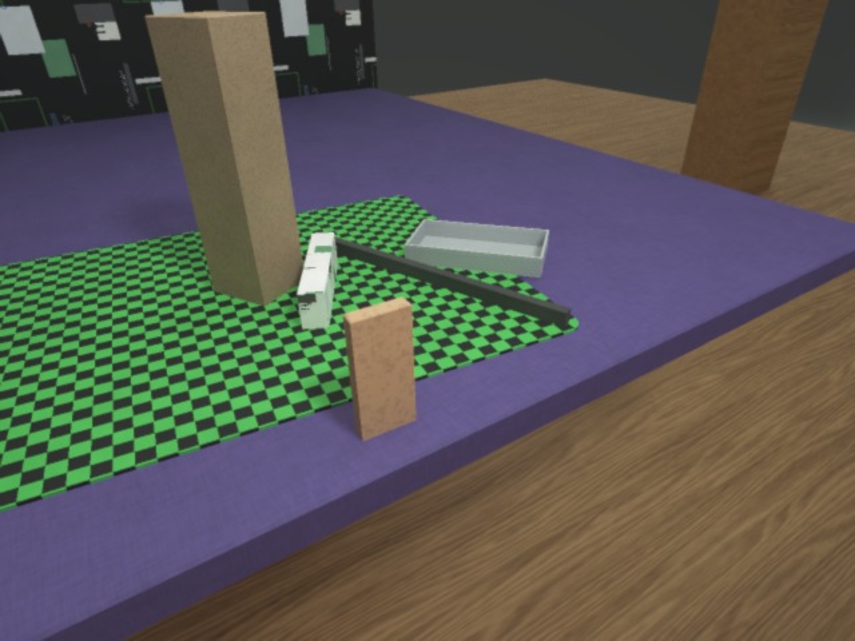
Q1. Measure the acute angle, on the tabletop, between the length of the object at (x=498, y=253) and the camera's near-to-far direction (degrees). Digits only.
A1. 74

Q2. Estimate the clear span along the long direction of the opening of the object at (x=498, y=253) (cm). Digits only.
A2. 11.9

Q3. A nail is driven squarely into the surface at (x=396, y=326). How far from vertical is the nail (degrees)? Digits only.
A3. 90

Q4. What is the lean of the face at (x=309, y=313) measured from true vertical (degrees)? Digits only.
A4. 0

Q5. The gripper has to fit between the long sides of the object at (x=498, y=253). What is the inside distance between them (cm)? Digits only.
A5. 6.0

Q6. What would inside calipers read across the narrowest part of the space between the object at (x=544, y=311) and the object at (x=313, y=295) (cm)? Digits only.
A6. 1.6

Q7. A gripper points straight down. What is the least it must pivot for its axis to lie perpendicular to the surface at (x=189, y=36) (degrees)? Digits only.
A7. 90

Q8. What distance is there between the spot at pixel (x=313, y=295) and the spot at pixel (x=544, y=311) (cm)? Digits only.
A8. 17.2

